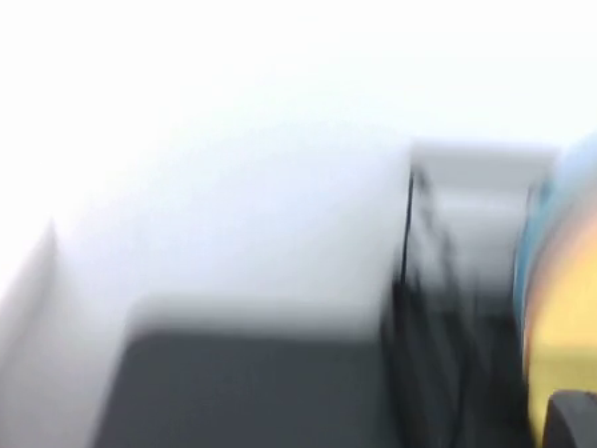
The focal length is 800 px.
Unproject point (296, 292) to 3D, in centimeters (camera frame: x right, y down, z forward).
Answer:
(-0.2, 6.5, 75.4)

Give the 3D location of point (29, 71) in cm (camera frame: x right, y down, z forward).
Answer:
(-21.9, -12.4, 66.2)

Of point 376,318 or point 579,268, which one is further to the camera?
point 376,318

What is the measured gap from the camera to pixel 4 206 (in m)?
0.710

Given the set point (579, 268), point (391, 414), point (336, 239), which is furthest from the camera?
point (336, 239)

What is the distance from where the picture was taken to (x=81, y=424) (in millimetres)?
805

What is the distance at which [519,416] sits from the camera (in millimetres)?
585

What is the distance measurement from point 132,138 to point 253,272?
166 mm

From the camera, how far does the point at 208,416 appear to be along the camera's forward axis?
591mm

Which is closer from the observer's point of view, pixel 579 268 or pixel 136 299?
pixel 579 268

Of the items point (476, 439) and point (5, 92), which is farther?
point (5, 92)

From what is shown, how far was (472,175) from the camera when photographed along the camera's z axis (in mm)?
708

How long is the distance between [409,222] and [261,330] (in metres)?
0.164

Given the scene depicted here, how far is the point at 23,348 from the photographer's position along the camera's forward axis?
0.768 metres

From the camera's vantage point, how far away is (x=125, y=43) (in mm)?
654

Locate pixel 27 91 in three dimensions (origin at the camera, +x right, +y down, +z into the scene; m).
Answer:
(-0.224, -0.109, 0.669)

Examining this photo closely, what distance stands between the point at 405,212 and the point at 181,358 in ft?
0.770

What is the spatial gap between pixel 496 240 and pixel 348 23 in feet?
0.799

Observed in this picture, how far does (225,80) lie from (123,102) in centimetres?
8.8

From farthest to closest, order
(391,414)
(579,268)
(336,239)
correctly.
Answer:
(336,239), (391,414), (579,268)

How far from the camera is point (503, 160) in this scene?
0.702 m

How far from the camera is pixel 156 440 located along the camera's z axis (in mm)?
562

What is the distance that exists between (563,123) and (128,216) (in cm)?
38.6
